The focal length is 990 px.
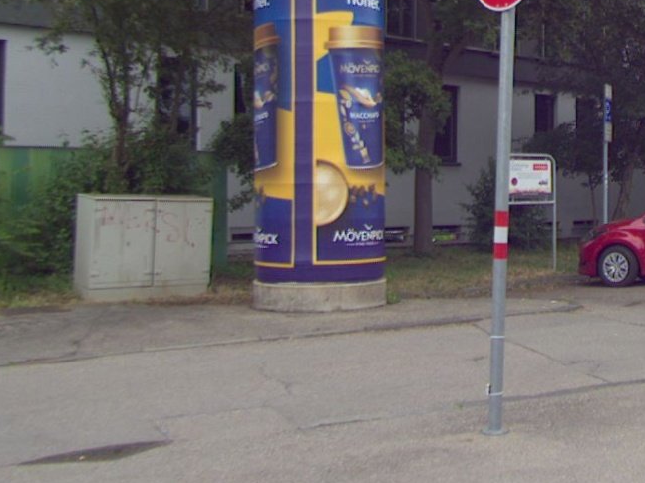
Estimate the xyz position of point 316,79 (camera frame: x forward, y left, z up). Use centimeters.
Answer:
(1053, 4, 163)

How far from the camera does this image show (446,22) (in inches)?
667

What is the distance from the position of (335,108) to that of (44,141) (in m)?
8.17

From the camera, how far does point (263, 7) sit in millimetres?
10785

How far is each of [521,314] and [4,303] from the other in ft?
18.1

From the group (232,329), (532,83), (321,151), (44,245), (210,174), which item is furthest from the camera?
(532,83)

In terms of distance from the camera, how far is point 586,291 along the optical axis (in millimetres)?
12921

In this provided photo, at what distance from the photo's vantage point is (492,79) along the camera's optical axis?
2265 cm

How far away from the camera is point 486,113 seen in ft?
74.0

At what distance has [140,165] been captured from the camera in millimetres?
14053

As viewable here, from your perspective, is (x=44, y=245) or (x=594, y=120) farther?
(x=594, y=120)

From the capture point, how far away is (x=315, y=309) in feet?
34.8

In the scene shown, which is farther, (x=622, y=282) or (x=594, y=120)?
(x=594, y=120)

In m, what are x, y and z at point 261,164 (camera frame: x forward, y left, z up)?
(10.91, 0.60, 0.79)

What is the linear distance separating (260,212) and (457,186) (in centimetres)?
1180

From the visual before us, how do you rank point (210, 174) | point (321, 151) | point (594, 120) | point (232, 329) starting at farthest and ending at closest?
1. point (594, 120)
2. point (210, 174)
3. point (321, 151)
4. point (232, 329)

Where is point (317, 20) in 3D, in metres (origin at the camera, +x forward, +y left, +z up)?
(10.49, 0.03, 2.23)

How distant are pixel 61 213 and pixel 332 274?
4.65 meters

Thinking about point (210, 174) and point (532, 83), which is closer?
point (210, 174)

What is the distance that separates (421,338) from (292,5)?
3743 millimetres

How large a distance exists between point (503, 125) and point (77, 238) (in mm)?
12838

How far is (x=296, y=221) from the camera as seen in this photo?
10674 millimetres

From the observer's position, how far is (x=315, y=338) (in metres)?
9.19
